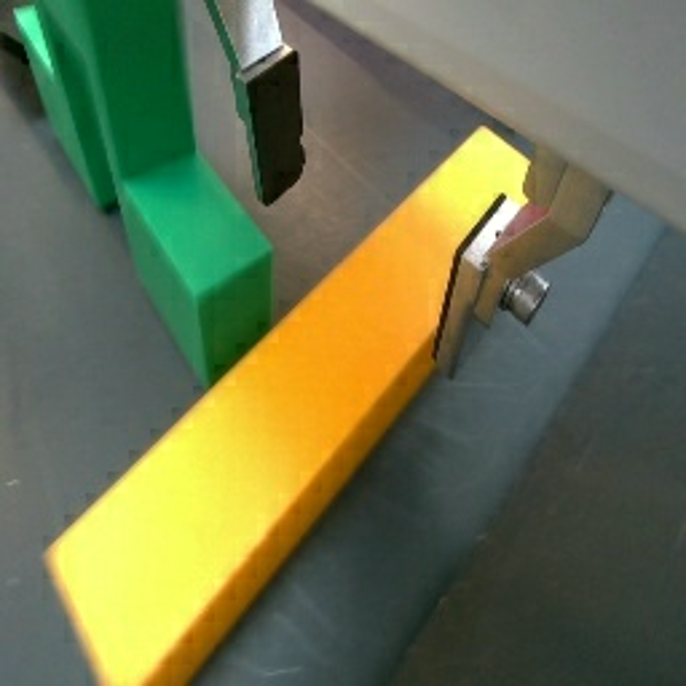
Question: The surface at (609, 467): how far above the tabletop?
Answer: 1.2 inches

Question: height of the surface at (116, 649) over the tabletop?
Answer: 1.4 inches

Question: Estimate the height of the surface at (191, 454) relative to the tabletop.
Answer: 1.4 inches

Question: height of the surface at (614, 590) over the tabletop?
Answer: 1.6 inches

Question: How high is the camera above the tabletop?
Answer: 6.0 inches

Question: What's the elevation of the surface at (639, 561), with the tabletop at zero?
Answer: 1.7 inches

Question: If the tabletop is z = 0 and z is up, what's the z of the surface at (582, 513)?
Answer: 1.1 inches

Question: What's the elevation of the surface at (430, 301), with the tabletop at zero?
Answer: 1.4 inches

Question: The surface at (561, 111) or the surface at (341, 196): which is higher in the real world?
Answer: the surface at (561, 111)

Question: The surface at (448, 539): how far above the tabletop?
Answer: 0.0 inches

